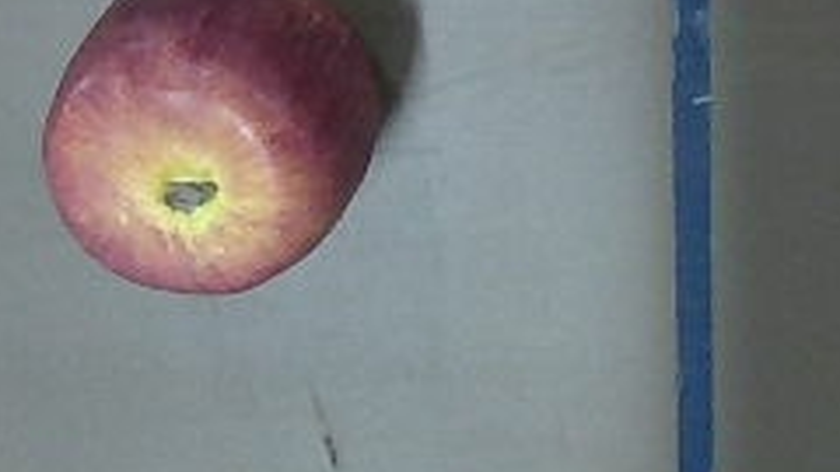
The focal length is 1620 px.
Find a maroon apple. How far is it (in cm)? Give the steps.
Position in the image: (218, 110)
Edge pixels: (74, 60), (349, 198)
Span in the image = sqrt((349 - 74)^2 + (198 - 60)^2) = 308 px
True span: about 6.9 cm
Depth = focal length * true span / span in the image = 1620 * 6.9 / 308 = 36.3 cm
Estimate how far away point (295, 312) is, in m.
0.446
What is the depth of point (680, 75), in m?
0.421
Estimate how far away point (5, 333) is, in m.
0.452
